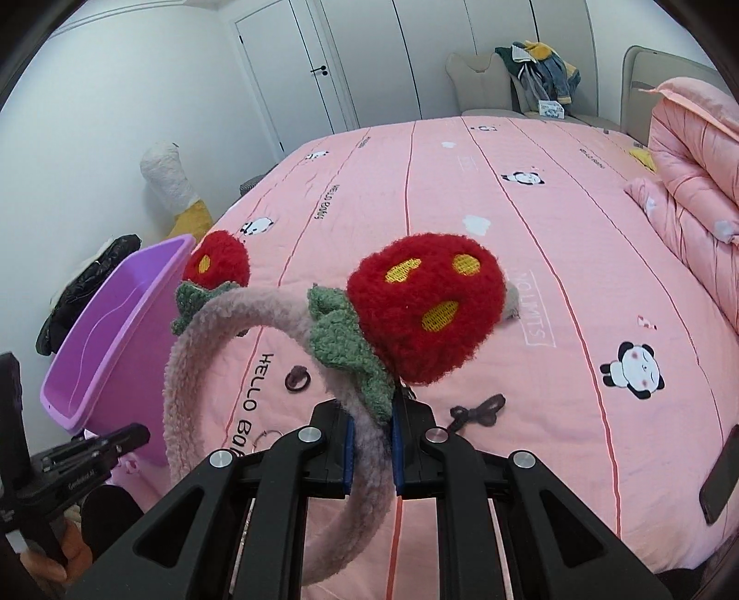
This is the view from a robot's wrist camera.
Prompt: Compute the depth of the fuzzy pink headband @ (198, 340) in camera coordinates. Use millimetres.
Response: 115 mm

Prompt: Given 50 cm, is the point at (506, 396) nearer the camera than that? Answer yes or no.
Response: yes

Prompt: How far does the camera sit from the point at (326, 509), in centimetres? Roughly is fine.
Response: 26 cm

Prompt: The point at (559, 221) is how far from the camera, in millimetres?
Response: 492 mm

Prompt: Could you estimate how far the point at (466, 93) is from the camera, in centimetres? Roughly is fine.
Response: 141 cm

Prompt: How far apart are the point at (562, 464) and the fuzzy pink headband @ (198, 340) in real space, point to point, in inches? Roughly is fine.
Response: 14 in

